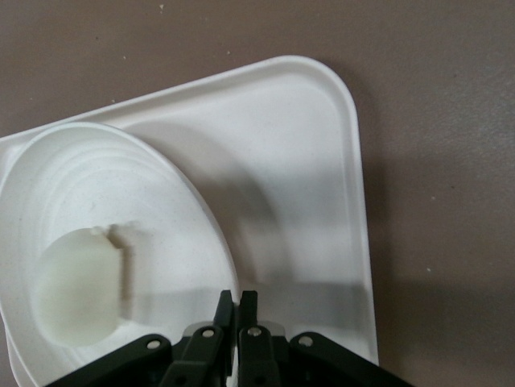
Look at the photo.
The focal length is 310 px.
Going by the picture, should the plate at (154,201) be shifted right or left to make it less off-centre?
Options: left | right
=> right
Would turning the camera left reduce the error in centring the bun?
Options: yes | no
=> yes
